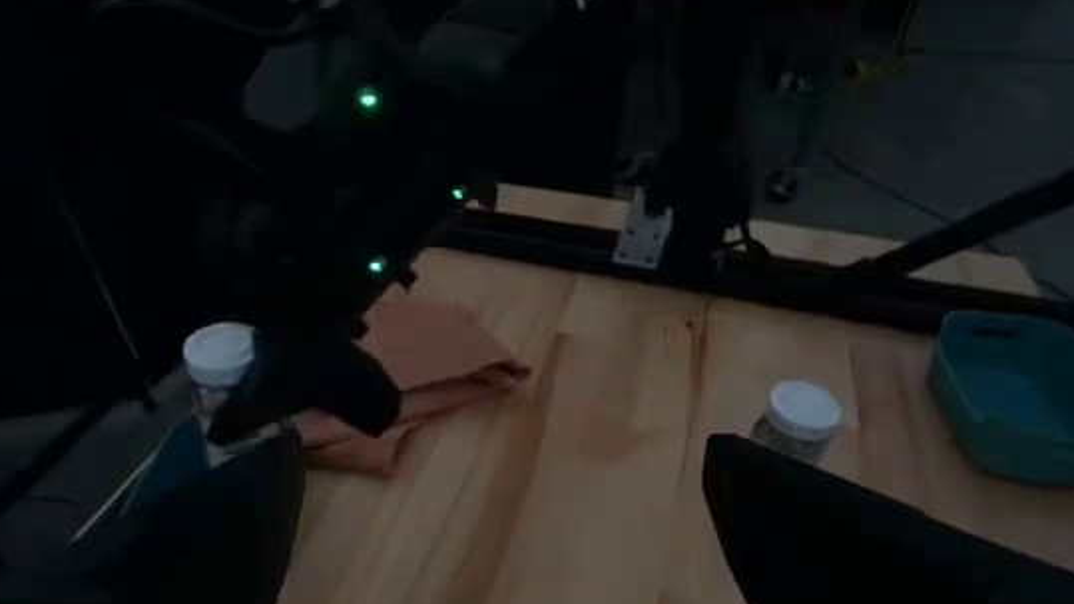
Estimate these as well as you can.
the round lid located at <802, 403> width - 4.6 cm
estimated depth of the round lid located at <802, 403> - 42.9 cm
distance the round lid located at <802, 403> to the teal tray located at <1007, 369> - 31.9 cm
